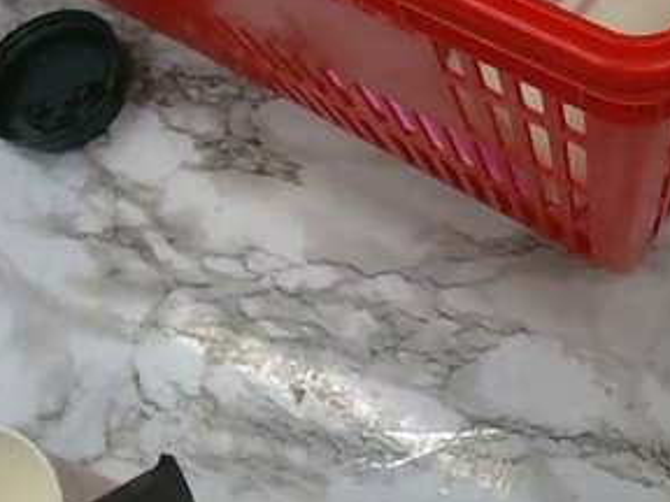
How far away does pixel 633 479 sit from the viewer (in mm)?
400

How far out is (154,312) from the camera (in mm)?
511

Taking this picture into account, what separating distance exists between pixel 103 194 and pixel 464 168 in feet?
0.754

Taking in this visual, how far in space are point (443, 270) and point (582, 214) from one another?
4.12 inches

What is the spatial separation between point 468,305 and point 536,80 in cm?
23.0

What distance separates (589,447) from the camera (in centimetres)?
41.3

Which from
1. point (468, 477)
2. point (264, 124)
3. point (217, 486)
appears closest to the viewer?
point (468, 477)

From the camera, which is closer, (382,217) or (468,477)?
(468,477)

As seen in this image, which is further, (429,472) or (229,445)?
(229,445)

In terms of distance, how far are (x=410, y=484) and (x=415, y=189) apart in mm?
157

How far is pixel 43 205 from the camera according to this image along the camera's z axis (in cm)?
55.9

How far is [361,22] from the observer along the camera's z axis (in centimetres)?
31.8

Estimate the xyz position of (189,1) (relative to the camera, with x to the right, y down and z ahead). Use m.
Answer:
(-0.063, -0.111, 0.443)

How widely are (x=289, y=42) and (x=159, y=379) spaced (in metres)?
0.195

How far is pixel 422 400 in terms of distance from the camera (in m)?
0.446

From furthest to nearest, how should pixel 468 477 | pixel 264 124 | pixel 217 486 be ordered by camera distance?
pixel 264 124 → pixel 217 486 → pixel 468 477

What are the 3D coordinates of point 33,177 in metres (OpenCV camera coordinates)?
(-0.171, -0.040, 0.569)

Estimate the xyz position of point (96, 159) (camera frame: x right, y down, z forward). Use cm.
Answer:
(-13.4, -5.0, 56.0)

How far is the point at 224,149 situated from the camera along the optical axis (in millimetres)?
536

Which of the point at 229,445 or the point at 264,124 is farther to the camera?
the point at 264,124

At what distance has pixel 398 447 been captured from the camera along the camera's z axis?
1.448ft

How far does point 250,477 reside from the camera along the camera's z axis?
1.507ft

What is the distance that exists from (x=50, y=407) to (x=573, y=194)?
1.006 feet
